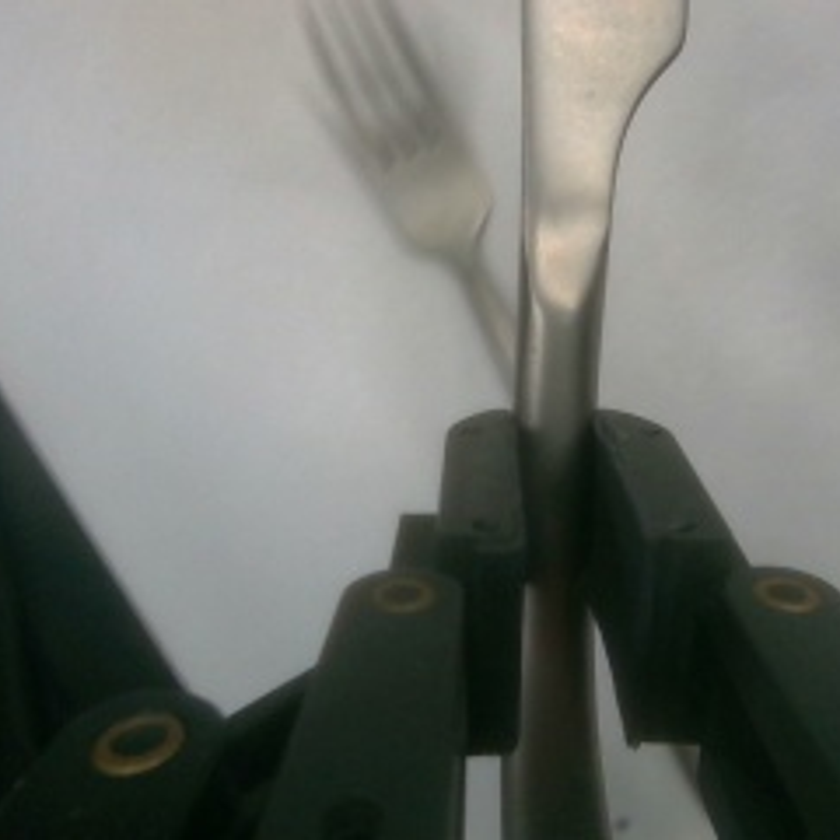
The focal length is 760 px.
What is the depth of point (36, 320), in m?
0.18
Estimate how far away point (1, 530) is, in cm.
22.4
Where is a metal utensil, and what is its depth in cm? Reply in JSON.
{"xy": [603, 43], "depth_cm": 8.3}
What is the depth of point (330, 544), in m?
0.17
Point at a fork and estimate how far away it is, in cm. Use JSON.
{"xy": [397, 131], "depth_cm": 18.3}
